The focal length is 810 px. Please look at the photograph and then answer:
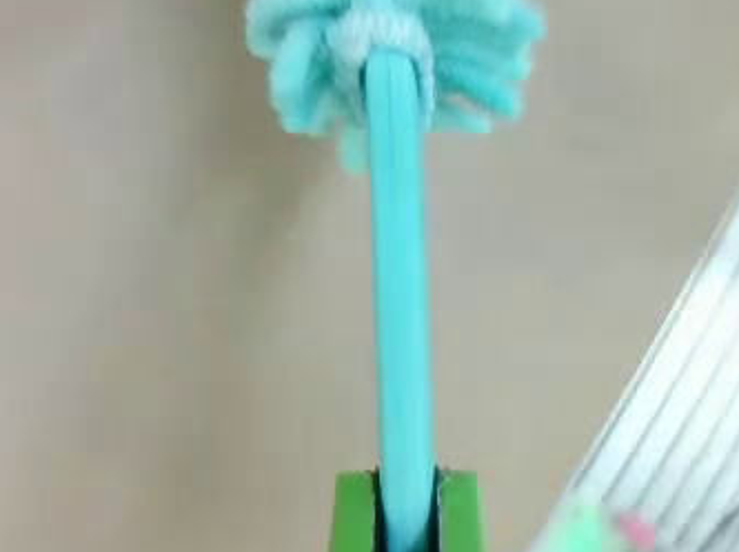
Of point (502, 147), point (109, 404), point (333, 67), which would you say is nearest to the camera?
point (333, 67)

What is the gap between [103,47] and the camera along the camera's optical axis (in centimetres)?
32.1

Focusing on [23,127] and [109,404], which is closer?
[23,127]

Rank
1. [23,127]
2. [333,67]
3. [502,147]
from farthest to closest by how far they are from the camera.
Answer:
[502,147], [23,127], [333,67]

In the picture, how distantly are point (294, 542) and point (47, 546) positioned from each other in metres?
0.12

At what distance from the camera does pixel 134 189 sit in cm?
33.2

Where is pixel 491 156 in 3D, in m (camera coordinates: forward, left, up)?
(0.370, -0.057, 0.056)

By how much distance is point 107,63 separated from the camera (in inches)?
12.70

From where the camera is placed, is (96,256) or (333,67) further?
(96,256)

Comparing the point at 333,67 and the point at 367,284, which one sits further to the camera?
the point at 367,284

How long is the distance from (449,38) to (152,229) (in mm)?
212

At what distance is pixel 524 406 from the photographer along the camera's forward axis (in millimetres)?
389

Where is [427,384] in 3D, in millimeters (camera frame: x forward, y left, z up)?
(137, -10, -19)

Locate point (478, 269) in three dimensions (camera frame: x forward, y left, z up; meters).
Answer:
(0.375, -0.051, 0.003)

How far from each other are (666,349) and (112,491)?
1.349ft

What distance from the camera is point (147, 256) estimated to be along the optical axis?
33.6 centimetres

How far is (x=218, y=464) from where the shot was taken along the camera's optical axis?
35.5 cm

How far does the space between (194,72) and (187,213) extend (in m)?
0.06

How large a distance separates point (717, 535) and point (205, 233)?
0.50 metres

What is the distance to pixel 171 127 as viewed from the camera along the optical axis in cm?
33.2

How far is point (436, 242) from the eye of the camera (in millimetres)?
368

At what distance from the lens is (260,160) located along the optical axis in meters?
0.34

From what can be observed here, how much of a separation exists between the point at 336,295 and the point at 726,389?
15.19 inches
